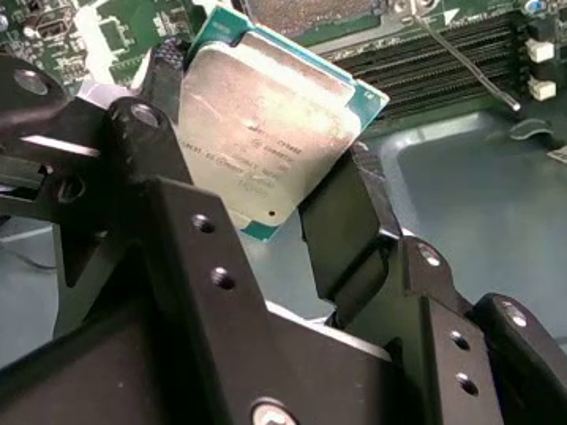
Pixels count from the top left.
Find the depth of the spot at pixel x=49, y=288. Answer in mm.
294 millimetres

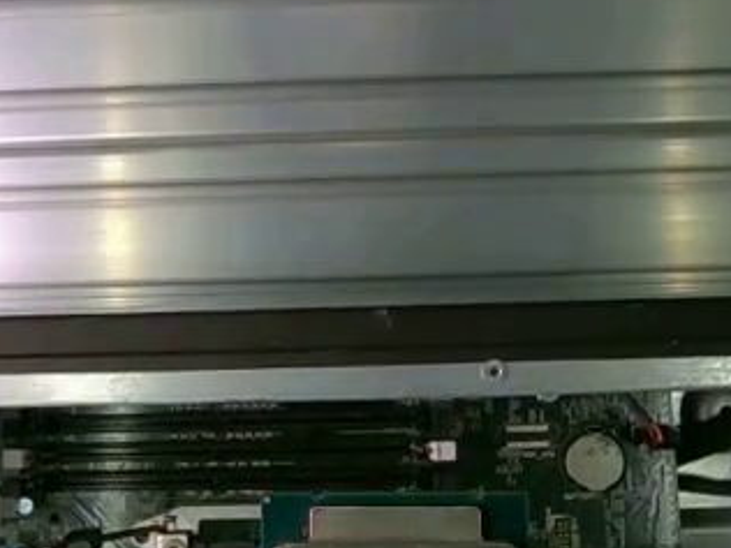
Find the depth of the spot at pixel x=75, y=72. Answer in mm.
362 millimetres

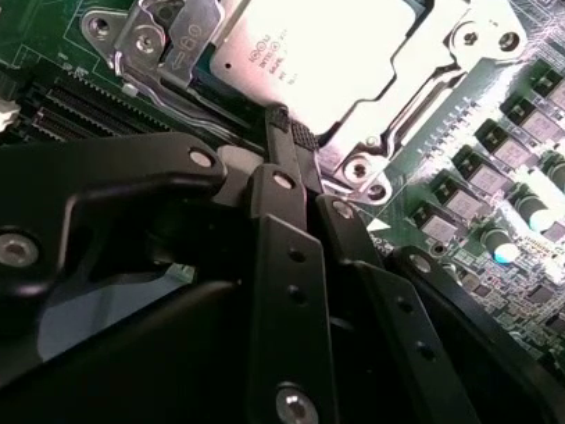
Find the depth of the spot at pixel x=195, y=70. Answer in mm.
144 millimetres

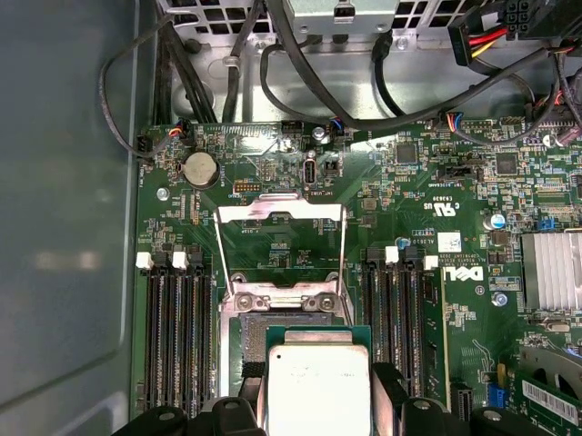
Find the depth of the spot at pixel x=67, y=399. Answer in mm.
156 millimetres

